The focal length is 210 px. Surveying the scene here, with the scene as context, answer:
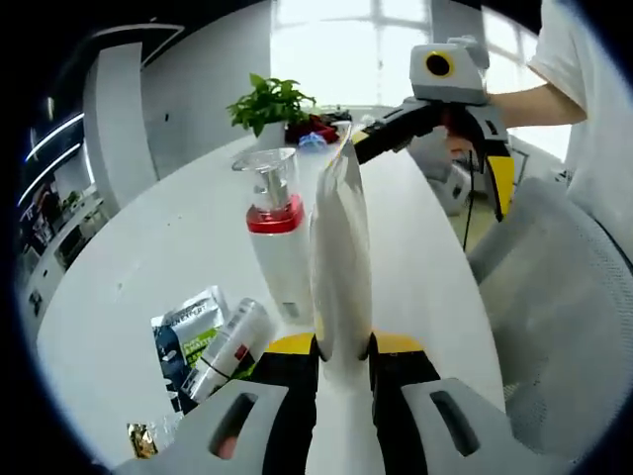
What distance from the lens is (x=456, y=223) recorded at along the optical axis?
3.992 feet

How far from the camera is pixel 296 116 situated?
800 millimetres

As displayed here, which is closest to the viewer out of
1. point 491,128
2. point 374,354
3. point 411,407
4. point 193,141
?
point 411,407

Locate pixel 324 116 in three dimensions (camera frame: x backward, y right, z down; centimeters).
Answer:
(-124.1, -7.9, -87.4)

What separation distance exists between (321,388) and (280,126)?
945 millimetres

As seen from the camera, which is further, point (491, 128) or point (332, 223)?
point (491, 128)

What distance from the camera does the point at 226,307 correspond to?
0.223m

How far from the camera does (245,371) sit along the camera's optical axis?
0.525 ft

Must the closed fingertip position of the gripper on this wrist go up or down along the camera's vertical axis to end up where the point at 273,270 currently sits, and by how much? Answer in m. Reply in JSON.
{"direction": "up", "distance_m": 0.030}

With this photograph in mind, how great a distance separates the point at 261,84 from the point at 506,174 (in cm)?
100.4

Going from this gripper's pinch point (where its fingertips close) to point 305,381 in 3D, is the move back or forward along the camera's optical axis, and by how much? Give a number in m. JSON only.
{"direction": "back", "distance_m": 0.059}

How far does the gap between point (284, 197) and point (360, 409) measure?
181 millimetres

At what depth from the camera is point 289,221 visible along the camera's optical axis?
135 millimetres

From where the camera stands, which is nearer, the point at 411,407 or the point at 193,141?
the point at 411,407

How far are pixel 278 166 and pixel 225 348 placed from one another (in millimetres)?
159

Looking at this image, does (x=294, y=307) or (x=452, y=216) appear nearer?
(x=294, y=307)

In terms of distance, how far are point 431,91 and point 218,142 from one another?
2748 mm

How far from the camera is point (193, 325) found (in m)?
0.195

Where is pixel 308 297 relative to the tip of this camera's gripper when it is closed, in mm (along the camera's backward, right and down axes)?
(-58, -23, -3)

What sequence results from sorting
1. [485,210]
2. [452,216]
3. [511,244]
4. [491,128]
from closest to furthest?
[491,128], [511,244], [452,216], [485,210]

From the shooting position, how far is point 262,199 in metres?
0.127

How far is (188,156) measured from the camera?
2.168 m

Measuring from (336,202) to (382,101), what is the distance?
2.275 m

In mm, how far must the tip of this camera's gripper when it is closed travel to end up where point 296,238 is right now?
62

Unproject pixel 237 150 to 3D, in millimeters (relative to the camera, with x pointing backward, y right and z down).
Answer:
(-948, -526, -497)

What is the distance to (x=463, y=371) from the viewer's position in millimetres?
151

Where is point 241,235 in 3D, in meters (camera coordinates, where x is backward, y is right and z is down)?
(-0.338, -0.164, -0.016)
